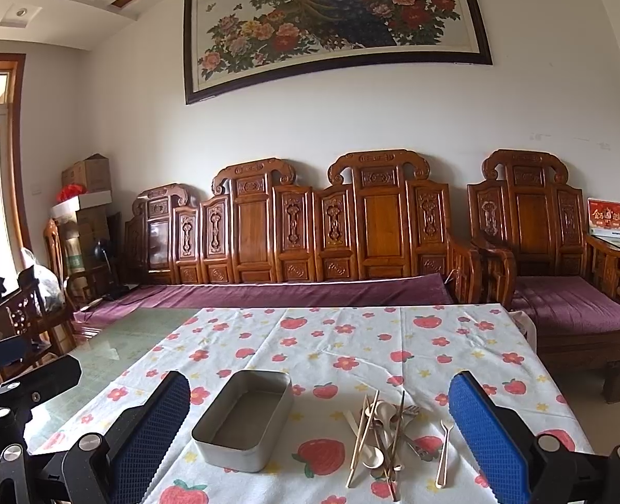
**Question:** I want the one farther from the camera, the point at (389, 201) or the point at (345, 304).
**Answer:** The point at (389, 201)

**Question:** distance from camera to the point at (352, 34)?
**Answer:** Roughly 144 cm

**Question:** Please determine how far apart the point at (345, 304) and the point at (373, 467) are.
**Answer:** Roughly 92 cm

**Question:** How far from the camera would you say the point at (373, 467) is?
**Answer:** Roughly 36 cm

